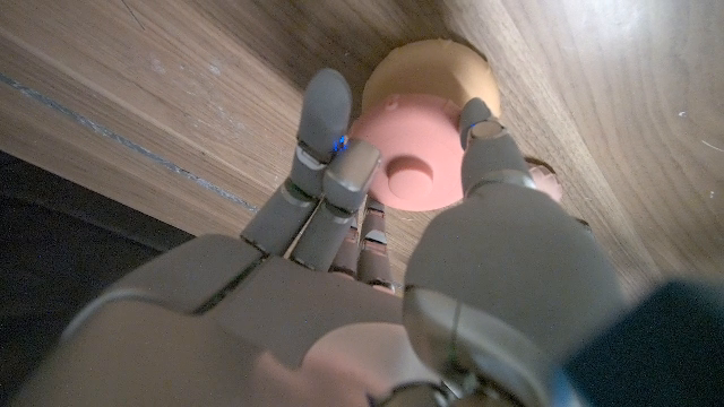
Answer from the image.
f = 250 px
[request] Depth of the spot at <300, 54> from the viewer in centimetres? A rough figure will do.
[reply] 17 centimeters.
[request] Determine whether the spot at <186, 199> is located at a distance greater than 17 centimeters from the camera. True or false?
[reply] True.
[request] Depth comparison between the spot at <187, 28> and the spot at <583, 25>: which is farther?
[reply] The spot at <187, 28>.
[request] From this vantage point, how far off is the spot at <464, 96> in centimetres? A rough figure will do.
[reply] 13 centimeters.
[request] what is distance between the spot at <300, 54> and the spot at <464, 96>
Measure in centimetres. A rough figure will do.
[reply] 11 centimeters.
